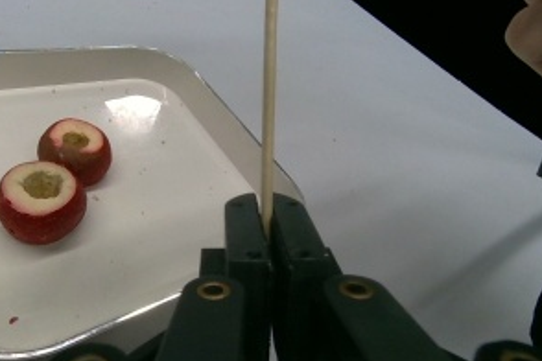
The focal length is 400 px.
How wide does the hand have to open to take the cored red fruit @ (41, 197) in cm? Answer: approximately 3.0 centimetres
